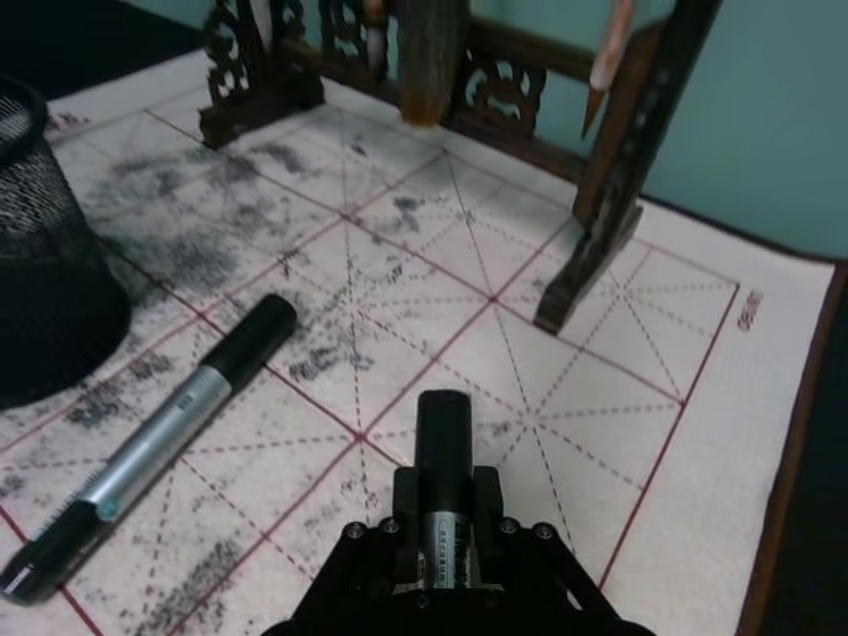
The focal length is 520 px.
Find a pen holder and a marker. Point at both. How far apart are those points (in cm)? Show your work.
Pen holder: at (40, 264), depth: about 18.1 cm
Marker: at (160, 445), depth: about 18.4 cm
Difference across the image: about 7.6 cm
Depth difference = 18.4 - 18.1 = 0.3 cm
Total distance = sqrt(difference across the image^2 + depth difference^2) = sqrt(7.6^2 + 0.3^2) = 7.6 cm
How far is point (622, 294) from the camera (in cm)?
26.8
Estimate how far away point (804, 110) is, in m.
0.272
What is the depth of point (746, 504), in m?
0.194
